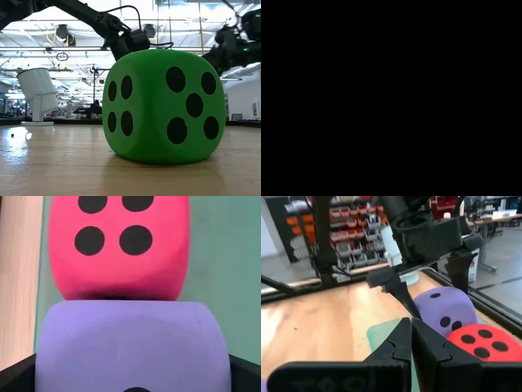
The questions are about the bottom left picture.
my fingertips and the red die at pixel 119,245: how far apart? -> 5.6 cm
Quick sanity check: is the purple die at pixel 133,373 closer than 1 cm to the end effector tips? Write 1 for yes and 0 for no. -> 0
